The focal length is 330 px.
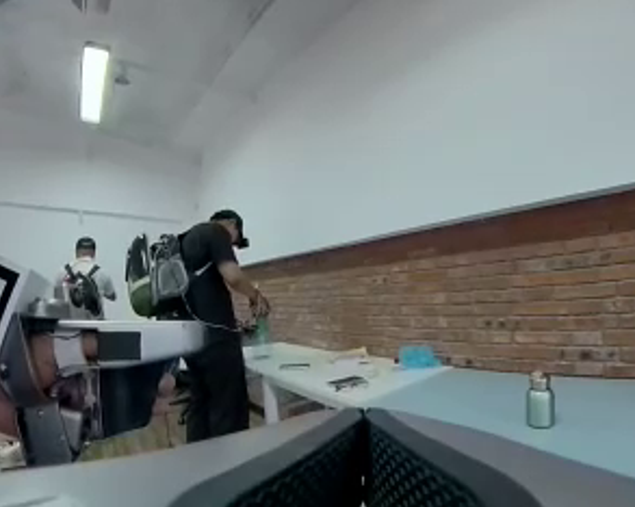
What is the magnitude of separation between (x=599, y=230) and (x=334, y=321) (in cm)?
152.8

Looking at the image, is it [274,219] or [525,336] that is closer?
[525,336]

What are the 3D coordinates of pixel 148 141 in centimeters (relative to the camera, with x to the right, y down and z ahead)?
(-214.4, -138.7, 389.2)

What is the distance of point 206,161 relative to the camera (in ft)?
13.211

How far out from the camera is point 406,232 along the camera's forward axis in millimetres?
1483

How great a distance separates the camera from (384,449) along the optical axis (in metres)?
0.085

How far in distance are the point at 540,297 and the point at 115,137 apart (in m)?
4.526

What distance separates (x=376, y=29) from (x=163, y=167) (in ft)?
10.744

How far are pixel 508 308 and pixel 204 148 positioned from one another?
13.317ft

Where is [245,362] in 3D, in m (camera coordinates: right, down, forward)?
(-0.397, 0.588, 1.731)

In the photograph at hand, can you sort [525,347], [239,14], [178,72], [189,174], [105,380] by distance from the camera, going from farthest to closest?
[189,174], [178,72], [239,14], [525,347], [105,380]

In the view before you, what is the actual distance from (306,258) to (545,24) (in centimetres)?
192.0

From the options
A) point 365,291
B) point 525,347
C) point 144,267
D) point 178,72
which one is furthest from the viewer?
point 178,72

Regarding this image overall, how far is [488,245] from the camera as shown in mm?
1226

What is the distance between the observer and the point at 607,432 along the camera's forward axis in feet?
1.644

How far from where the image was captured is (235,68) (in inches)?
103.69

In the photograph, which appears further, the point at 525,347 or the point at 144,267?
the point at 144,267

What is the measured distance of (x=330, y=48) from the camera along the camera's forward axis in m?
2.033

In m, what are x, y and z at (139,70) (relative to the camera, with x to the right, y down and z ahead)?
(-1.644, -1.633, 2.644)

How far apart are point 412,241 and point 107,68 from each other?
262.8 cm

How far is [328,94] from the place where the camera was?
6.571ft

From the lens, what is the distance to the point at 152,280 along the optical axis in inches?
53.71

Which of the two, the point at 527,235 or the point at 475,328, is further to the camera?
the point at 475,328
